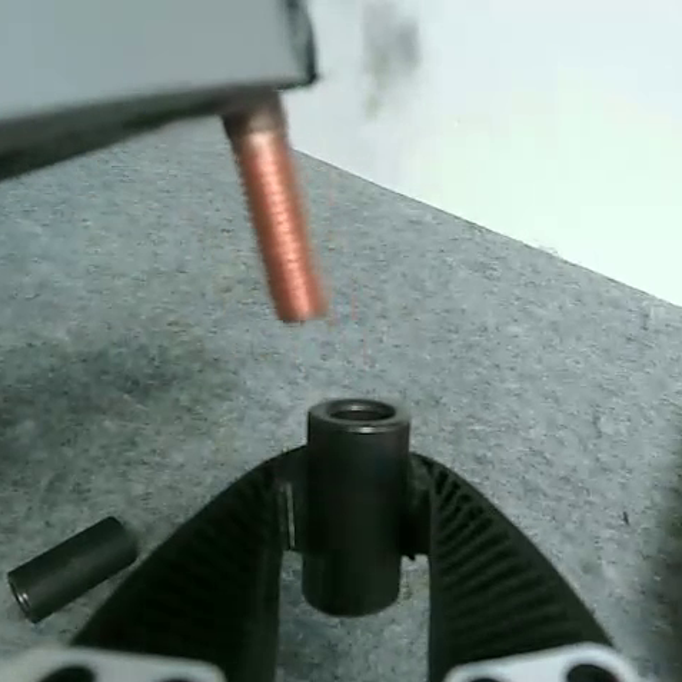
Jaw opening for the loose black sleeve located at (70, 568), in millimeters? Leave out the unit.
17

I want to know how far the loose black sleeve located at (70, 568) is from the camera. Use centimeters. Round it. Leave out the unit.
20

